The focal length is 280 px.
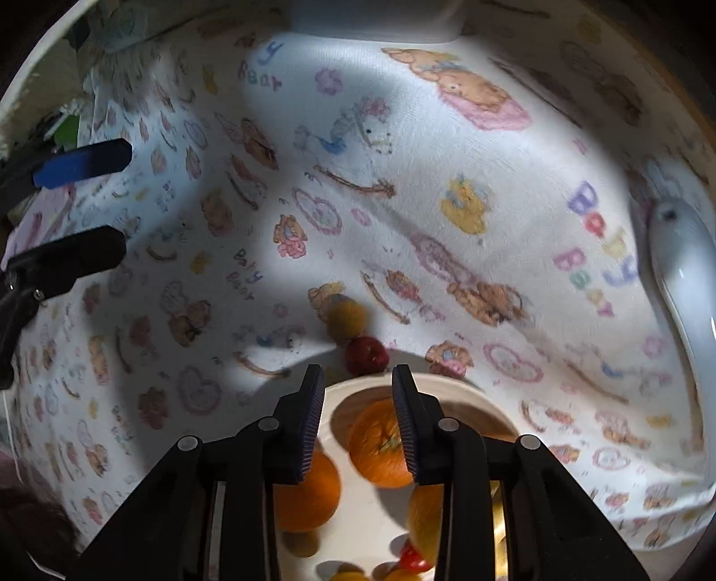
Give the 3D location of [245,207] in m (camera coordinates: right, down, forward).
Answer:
(-0.086, -0.072, 0.188)

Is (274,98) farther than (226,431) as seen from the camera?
No

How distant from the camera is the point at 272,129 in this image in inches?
3.81

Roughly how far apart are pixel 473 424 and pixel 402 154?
0.512ft

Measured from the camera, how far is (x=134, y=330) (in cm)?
16.4

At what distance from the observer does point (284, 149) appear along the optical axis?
10.6 cm

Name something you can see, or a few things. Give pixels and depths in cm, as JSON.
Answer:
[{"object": "small red fruit", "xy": [366, 355], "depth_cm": 15.7}, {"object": "printed bear-pattern cloth", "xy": [448, 178], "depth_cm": 6.7}, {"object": "pale bowl", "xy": [452, 393], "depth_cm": 14.5}, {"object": "small yellow fruit", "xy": [344, 319], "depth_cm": 17.1}]

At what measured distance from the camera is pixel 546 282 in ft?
0.226

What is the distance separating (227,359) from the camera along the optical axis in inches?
6.53

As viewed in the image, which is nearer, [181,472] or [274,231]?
[181,472]

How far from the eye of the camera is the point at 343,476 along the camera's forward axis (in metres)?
0.143

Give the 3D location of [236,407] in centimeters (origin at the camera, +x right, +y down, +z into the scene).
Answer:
(-7.9, 6.8, 15.7)

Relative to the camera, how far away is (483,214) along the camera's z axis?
69 millimetres

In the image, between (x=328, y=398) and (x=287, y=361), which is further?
(x=287, y=361)

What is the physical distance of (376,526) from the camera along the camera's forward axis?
134mm

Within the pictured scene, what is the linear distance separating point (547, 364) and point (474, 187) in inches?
3.49

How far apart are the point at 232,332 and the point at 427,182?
155mm

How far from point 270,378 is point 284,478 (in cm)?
10.6
